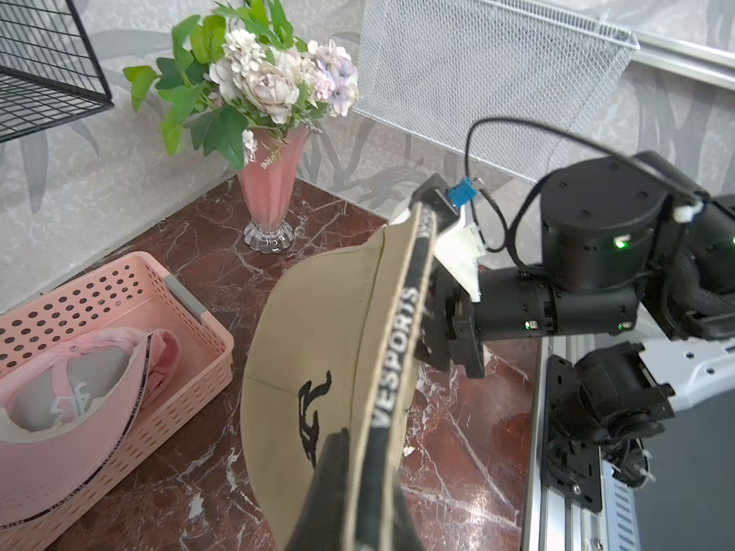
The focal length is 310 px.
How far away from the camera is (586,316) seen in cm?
22.8

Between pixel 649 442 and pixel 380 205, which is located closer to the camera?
pixel 649 442

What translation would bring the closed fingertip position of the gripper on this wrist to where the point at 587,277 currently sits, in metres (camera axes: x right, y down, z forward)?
(0.141, -0.049, 0.104)

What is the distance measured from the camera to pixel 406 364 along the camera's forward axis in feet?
0.257

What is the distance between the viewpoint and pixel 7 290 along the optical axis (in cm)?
42.1

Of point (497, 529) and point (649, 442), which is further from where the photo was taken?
point (649, 442)

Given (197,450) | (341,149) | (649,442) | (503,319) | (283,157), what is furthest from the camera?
(341,149)

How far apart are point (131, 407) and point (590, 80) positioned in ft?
2.231

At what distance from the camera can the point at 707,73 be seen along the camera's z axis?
1.352ft

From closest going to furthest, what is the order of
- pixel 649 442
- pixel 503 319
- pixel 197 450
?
1. pixel 503 319
2. pixel 197 450
3. pixel 649 442

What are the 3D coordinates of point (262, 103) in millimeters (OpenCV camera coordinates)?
(-118, -181, 341)

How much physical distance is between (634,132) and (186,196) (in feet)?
2.619

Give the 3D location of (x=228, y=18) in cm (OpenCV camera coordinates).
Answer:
(-15.3, -26.4, 33.1)

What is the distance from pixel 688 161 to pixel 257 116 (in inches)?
24.85

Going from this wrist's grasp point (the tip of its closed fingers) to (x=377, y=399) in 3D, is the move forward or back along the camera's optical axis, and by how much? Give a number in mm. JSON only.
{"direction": "back", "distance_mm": 23}

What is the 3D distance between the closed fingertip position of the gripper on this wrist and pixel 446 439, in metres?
0.375

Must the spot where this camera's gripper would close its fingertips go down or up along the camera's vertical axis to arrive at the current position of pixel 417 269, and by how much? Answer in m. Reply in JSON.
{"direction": "up", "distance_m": 0.052}

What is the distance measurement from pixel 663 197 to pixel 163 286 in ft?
1.647

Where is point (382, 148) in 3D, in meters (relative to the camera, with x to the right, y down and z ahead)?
(0.031, -0.264, 0.686)

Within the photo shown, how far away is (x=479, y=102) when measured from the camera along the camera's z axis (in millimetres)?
550

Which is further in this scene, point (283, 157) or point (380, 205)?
point (380, 205)

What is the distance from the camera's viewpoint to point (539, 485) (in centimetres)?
40.4

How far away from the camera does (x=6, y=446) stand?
0.263 meters

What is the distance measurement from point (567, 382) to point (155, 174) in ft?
2.585

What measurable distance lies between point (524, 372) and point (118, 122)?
75.3 cm

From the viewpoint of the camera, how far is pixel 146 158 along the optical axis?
0.540 m

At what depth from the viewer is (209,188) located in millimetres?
657
